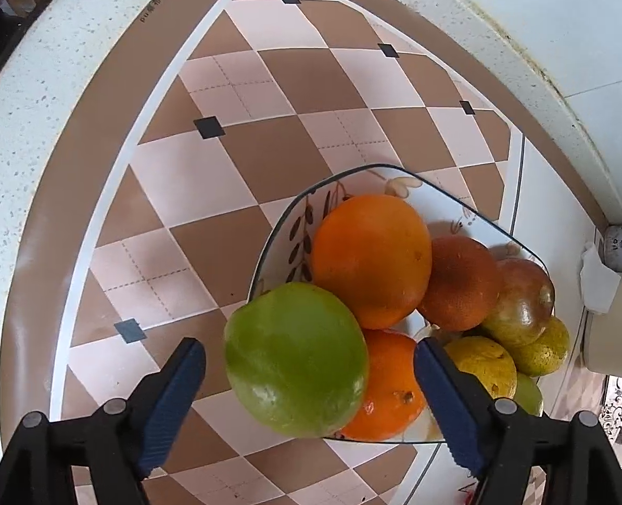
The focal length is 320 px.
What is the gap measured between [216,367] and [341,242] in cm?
10.1

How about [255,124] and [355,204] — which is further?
[255,124]

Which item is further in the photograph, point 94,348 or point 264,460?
point 264,460

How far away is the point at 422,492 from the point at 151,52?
1.323ft

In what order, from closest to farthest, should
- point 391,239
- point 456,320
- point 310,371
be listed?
point 310,371 < point 391,239 < point 456,320

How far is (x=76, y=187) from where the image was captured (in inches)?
5.36

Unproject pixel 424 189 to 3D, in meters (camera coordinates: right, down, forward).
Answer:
(0.066, -0.037, 0.176)

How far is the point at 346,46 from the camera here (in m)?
0.19

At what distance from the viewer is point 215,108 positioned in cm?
16.1

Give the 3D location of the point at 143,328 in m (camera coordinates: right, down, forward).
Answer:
(-0.089, 0.041, 0.151)

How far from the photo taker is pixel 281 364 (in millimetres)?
98

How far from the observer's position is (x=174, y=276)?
15.6 cm

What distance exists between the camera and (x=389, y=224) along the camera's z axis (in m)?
0.13

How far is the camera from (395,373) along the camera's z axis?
0.446 ft

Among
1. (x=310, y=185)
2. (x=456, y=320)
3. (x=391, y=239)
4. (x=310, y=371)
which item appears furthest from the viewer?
(x=310, y=185)

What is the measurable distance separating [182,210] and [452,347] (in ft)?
0.58

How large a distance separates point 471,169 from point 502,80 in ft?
0.38

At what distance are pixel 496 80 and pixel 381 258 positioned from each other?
0.819 ft

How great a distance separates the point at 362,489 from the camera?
0.650ft

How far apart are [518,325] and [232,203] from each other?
187mm

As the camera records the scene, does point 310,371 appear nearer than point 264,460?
Yes

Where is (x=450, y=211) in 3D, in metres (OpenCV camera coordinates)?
(0.087, -0.026, 0.185)

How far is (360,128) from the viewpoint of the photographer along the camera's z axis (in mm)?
191
